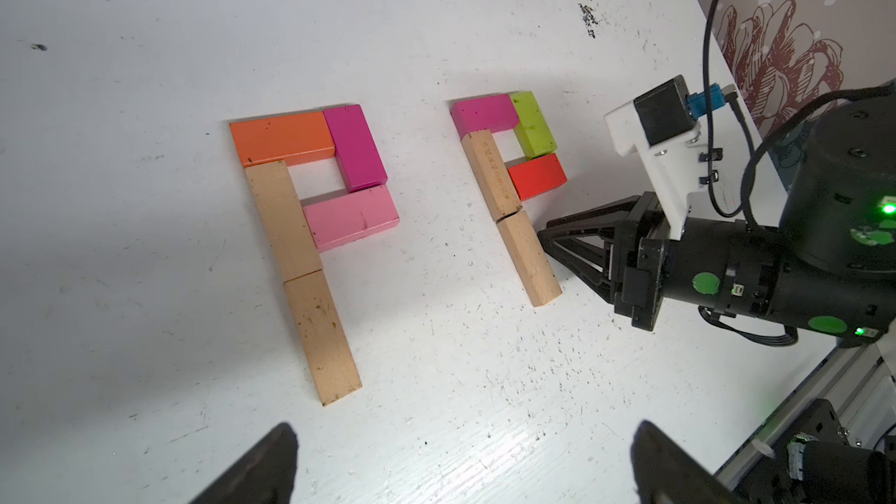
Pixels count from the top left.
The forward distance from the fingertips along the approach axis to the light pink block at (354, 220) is 6.2 in.
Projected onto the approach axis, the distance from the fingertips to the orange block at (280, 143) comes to 6.8 in.
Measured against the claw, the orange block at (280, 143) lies left.
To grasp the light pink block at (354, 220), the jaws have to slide left.
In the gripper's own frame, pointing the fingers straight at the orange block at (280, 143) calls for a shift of 4.9 in to the left and 1.6 in up.
